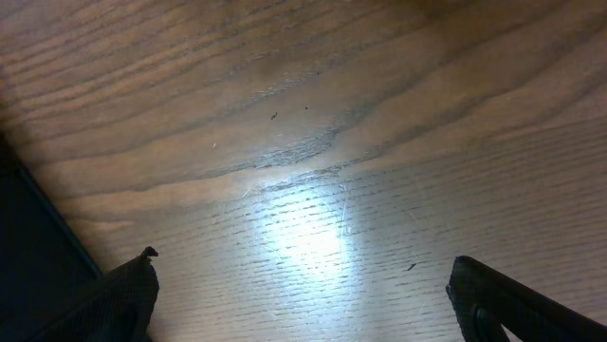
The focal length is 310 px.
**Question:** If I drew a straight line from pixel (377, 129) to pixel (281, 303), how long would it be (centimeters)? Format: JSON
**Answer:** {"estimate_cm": 13.3}

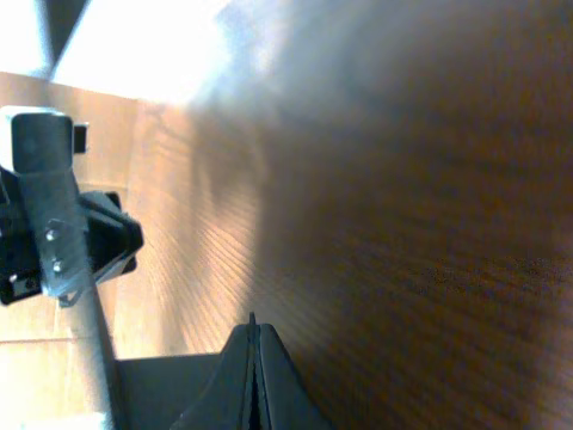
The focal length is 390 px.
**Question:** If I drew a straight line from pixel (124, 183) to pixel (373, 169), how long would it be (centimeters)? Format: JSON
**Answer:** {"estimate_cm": 84.3}

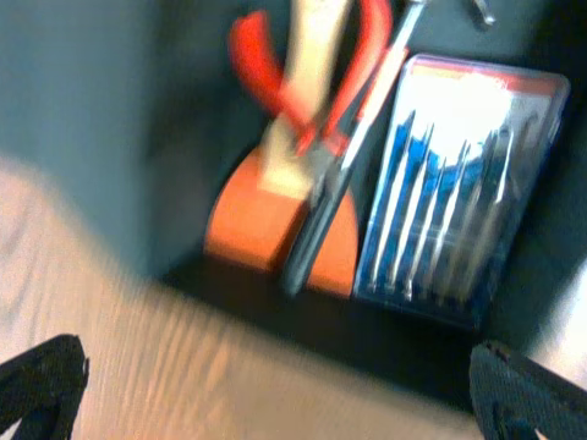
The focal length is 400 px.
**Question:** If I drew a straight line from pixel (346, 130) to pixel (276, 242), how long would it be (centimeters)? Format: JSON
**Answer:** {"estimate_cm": 8.2}

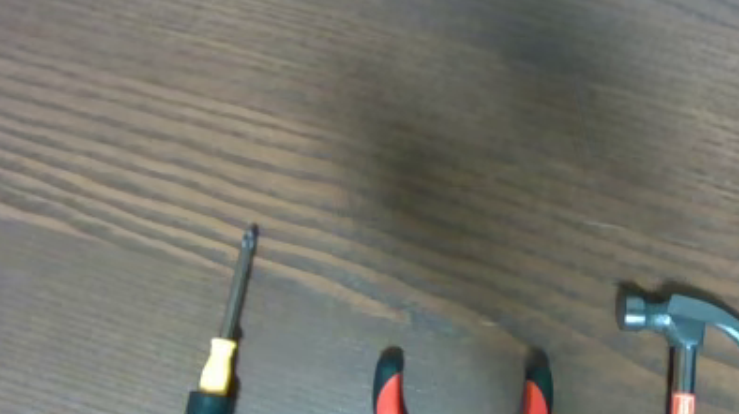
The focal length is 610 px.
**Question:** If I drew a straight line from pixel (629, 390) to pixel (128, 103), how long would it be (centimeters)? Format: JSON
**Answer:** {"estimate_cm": 27.6}

